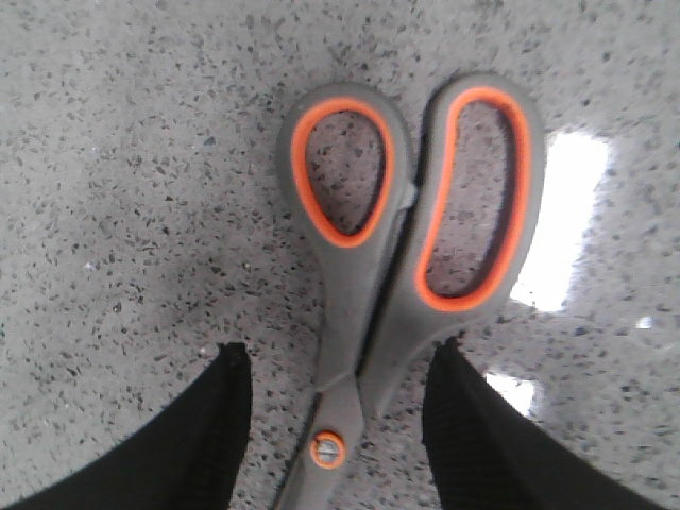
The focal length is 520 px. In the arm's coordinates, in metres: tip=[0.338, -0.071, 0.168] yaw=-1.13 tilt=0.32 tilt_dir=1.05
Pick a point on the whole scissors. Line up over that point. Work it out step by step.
Whole scissors: pixel (362, 361)
Going straight down, the gripper lands at: (363, 328)
Error right in the image ~ 0.000 m
Error up in the image ~ -0.010 m
Image right, in the arm's axes = (cos(yaw), sin(yaw)) = (cos(-1.13), sin(-1.13)) = (0.427, -0.904)
Image up, in the arm's axes = (-sin(yaw), cos(yaw)) = (0.904, 0.427)
Move = error right * image right + error up * image up = 0.000 * (0.427, -0.904) + (-0.010) * (0.904, 0.427) = (-0.009, -0.004) m
New position = tip + move = (0.338, -0.071) + (-0.009, -0.004) = (0.329, -0.075) m
Distance to move = sqrt((-0.009)**2 + (-0.004)**2) = 0.010 m
Lined up to begin with (within 0.02 m)? 0.010 < 0.02, so yes
